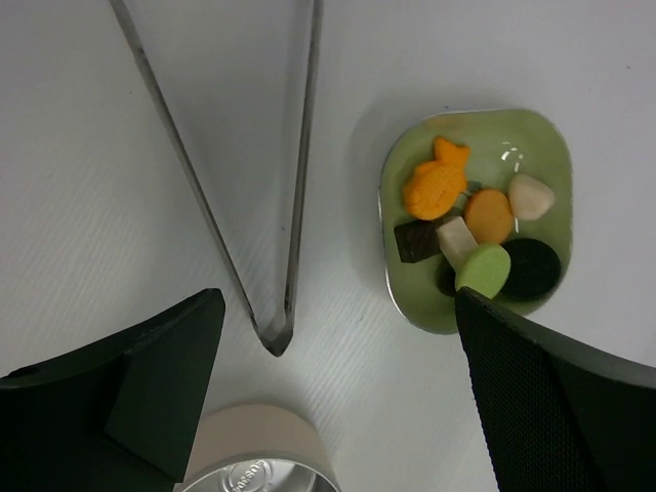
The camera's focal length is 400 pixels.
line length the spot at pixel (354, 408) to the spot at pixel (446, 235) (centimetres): 14.5
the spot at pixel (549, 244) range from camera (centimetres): 28.8
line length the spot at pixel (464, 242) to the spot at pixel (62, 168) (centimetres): 25.3
